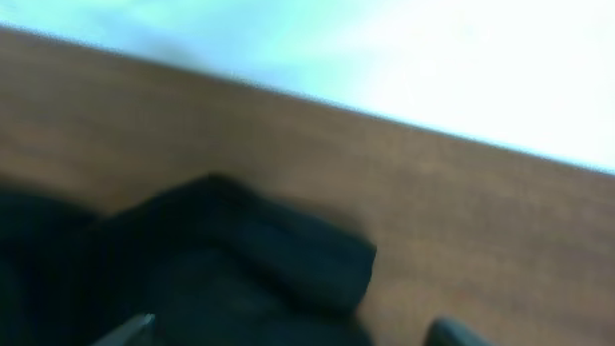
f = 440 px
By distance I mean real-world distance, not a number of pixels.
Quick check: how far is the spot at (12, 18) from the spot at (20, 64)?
~4.8 cm
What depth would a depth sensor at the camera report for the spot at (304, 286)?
~27.0 cm
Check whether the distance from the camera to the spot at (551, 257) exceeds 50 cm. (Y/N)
N
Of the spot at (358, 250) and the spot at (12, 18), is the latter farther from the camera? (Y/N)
Y
